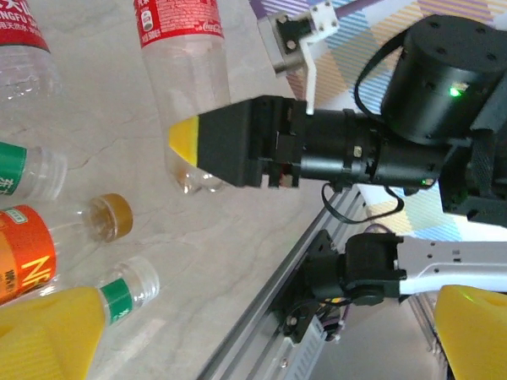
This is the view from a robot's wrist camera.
### Give the pixel coordinates of an orange-label bottle.
<21, 254>

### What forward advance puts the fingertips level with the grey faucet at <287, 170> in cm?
grey faucet not found

### Find a green-banded bottle. Give the pixel, then the depth in cm.
<128, 291>, 25.6cm

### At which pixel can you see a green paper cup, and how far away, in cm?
not in the image

### State the gripper-frame displacement from the fingertips to the red label at <179, 10>. Use cm.
left by 6.0cm; up by 7.7cm; forward by 18.8cm

